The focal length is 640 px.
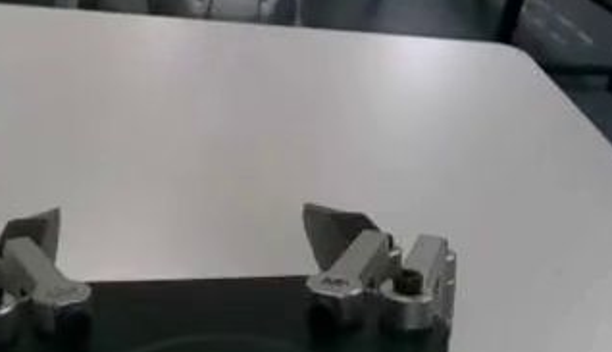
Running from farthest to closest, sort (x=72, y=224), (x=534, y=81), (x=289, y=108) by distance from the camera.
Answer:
(x=534, y=81) → (x=289, y=108) → (x=72, y=224)

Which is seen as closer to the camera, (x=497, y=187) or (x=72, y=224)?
(x=72, y=224)

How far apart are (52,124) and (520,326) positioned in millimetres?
298

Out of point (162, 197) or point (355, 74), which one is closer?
point (162, 197)

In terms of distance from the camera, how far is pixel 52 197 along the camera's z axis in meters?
0.348

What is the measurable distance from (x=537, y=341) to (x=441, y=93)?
239 millimetres

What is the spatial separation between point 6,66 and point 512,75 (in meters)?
0.415

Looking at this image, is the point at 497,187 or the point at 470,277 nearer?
the point at 470,277

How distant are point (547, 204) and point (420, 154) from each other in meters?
0.081

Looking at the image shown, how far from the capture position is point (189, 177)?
15.11 inches

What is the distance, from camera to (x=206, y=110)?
0.448 meters

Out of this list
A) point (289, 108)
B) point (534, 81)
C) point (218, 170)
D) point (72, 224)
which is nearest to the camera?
point (72, 224)

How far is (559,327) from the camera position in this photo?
341 millimetres

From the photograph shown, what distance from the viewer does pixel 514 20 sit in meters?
2.186

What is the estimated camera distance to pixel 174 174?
0.383m

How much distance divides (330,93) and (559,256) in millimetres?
195

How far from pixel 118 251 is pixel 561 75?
2.487 meters

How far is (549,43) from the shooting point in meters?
2.764

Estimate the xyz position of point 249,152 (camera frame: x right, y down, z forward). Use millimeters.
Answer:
(-38, -15, 416)

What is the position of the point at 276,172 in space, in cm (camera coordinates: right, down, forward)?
(-2.0, -0.3, 40.3)

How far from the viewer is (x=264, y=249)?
0.347m

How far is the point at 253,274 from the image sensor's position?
0.331 m

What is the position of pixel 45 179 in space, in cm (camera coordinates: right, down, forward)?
(-15.4, 0.3, 35.9)
